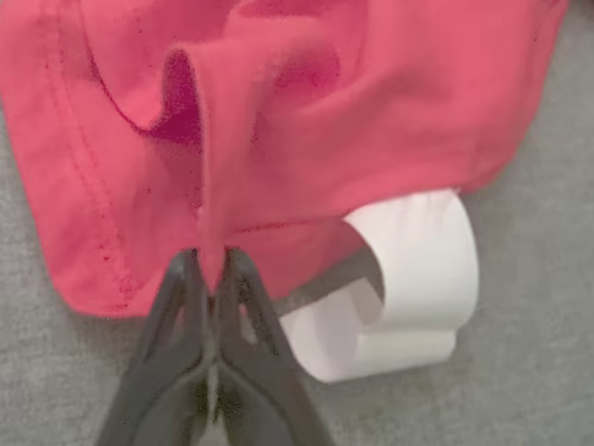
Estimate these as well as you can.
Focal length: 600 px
Order pixel (586, 404) and the curled white label near (406, 287) by distance to the camera: which is closest? Reply in plain English. The nearer to the camera, of pixel (586, 404) and the curled white label near (406, 287), is the curled white label near (406, 287).
depth of pixel (348, 131)
Reply in plain English. The z-distance from the camera to pixel (348, 131) is 12.7 centimeters.
Distance of pixel (350, 333) from the lens? Reply in plain English. Pixel (350, 333) sits 11.8 centimeters from the camera.
depth from camera for pixel (523, 143)
Reply in plain English. The camera sees pixel (523, 143) at a depth of 16.7 centimeters.
Can you tell how far pixel (161, 152) is from the camera? Reply in plain English. Along the camera's viewing axis, pixel (161, 152) is 12.8 centimeters out.
Depth of pixel (123, 87) from the viewer? Reply in plain English. The distance between the lens and pixel (123, 87) is 13.2 centimeters.
Tell me the distance between the camera and pixel (41, 275). Reply in plain English. Pixel (41, 275) sits 11.7 centimeters from the camera.
